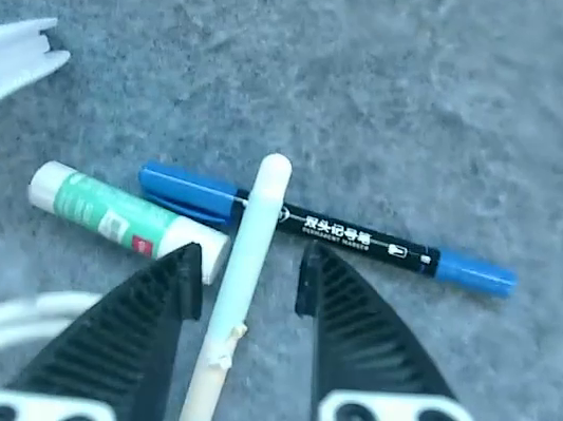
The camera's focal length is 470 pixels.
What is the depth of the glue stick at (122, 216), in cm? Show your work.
Real size ≈ 8.3 cm
Opposite edges: (33, 176), (222, 262)
Apparent size = √((222 - 33)² + (262 - 176)²) = 208 px
Distance = focal length · real size / apparent size = 470 · 8.3 / 208 = 18.8 cm
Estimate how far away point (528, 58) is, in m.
0.166
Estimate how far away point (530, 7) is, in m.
0.166
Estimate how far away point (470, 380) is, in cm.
16.9
